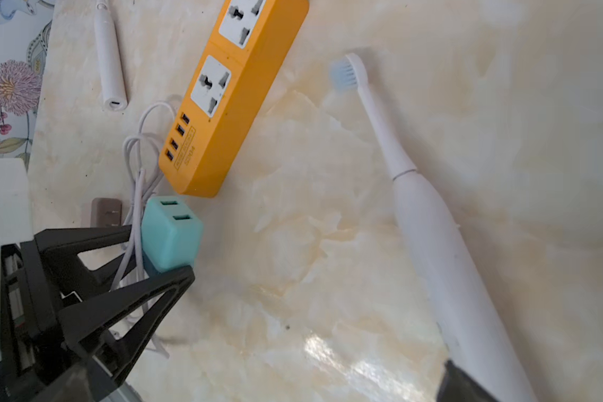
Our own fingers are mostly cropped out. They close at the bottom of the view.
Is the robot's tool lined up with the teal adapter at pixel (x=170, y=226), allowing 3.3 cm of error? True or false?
False.
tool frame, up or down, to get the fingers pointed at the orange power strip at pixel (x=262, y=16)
Up.
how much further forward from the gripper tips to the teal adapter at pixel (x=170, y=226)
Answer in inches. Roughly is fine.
5 in.
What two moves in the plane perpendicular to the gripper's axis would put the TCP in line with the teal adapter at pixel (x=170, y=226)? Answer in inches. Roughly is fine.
Left 2 in and down 1 in.
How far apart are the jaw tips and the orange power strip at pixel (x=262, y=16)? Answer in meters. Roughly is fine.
0.20 m.
